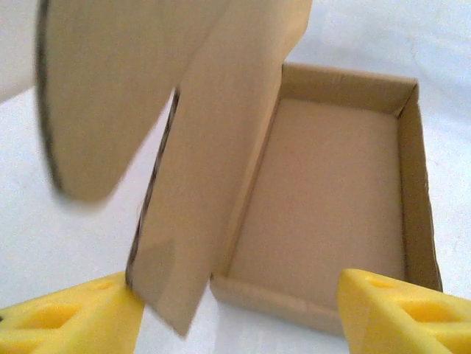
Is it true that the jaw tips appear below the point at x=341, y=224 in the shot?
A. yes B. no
A

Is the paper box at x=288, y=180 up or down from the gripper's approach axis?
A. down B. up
A

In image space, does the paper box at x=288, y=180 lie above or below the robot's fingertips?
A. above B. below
A

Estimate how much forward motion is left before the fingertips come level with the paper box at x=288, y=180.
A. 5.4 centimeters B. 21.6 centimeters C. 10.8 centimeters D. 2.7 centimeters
B

